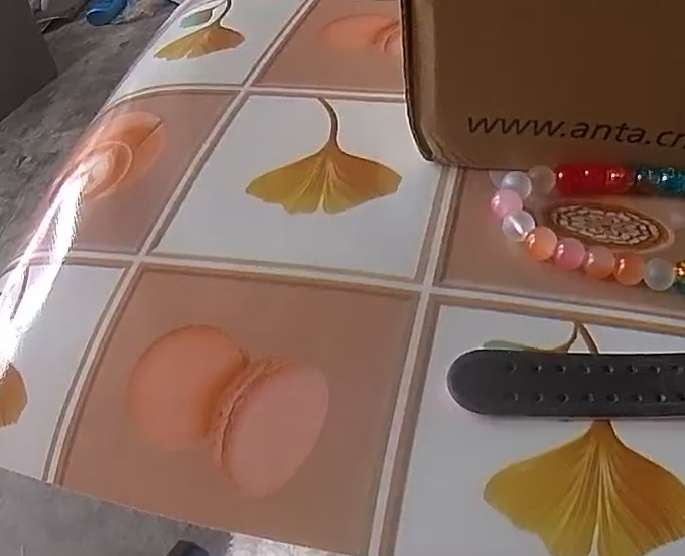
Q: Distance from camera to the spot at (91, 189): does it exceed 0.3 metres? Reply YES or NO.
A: NO
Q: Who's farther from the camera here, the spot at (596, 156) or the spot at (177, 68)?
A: Looks like the spot at (177, 68).
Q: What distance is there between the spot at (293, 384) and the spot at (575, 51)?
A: The distance is about 0.125 metres.
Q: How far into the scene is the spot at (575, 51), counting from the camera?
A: Approximately 0.165 metres.
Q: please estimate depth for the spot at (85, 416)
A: I'd say 0.170 metres.
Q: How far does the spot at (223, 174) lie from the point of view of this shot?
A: The spot at (223, 174) sits about 0.226 metres away.
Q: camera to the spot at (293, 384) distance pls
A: Approximately 0.165 metres.
